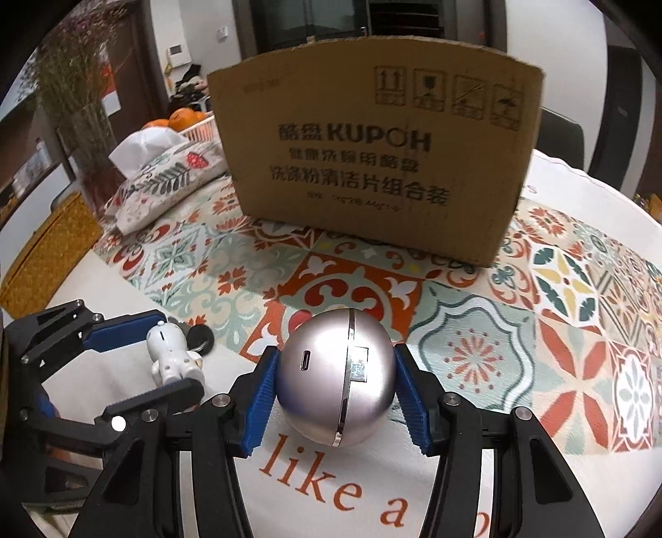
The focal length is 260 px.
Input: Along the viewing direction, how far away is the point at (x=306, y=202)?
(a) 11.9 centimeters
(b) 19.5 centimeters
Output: (b)
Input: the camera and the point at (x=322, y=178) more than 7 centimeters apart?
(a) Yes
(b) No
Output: (a)
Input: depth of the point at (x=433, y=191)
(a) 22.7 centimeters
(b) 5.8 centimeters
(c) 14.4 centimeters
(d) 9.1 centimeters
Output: (c)
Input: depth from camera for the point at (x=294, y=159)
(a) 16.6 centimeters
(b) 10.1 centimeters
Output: (a)
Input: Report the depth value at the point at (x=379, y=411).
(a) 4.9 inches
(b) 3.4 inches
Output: (b)
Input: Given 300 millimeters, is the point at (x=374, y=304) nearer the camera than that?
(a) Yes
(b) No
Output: (a)
